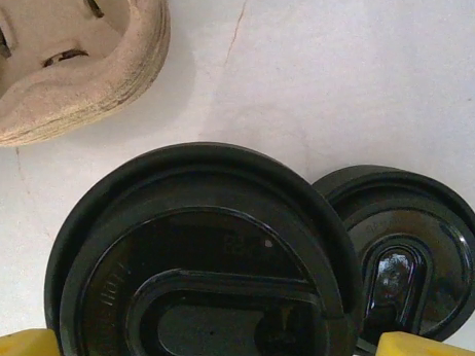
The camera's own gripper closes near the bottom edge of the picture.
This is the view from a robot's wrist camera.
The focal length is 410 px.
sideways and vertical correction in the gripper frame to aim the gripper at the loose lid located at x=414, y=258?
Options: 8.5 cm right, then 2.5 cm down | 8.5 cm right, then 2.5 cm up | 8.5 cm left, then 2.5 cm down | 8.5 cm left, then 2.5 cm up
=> 8.5 cm right, then 2.5 cm down
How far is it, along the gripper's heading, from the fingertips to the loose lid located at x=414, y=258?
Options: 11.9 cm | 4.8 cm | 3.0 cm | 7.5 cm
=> 7.5 cm
